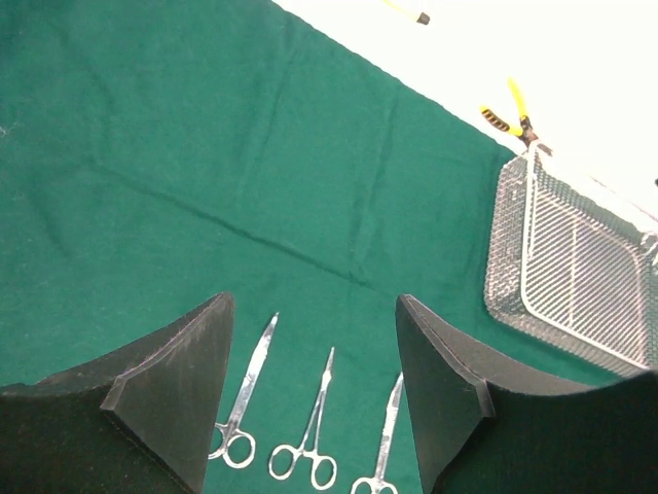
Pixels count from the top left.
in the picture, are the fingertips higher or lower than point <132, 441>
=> Higher.
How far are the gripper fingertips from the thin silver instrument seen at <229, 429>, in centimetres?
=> 26 cm.
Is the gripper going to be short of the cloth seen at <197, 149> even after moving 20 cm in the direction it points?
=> Yes.
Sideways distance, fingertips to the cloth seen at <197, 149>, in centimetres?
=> Left: 13 cm.
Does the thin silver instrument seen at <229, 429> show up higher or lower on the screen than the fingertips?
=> Lower.
